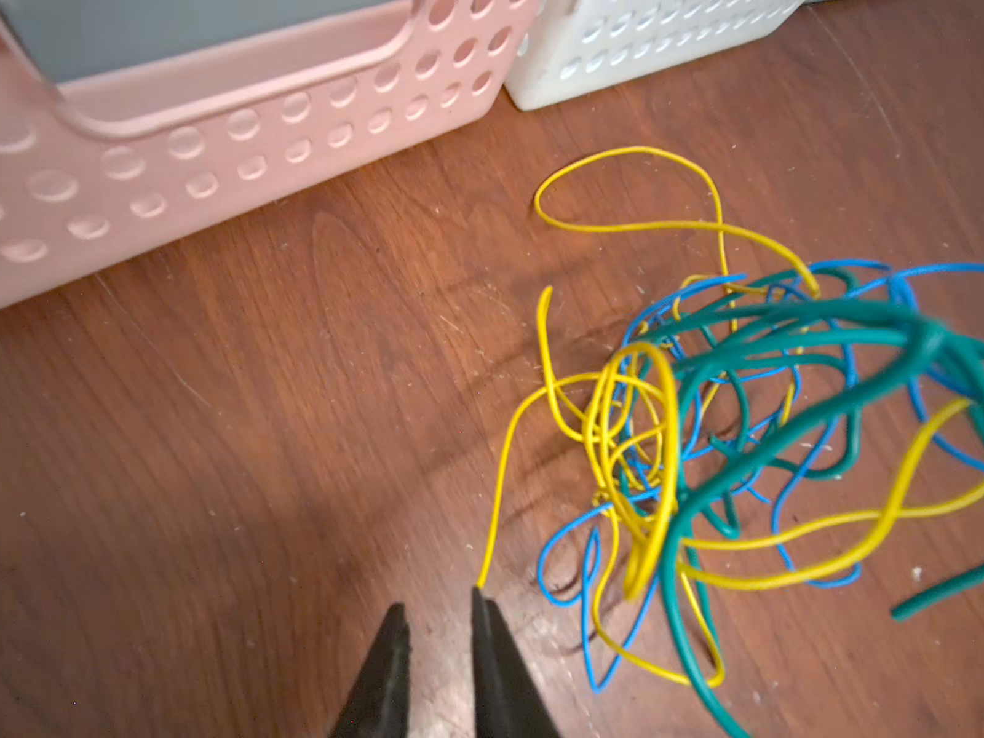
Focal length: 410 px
### Between the pink basket at column 30, row 180 and the white basket at column 591, row 44, which lies closer to the gripper fingers?
the pink basket

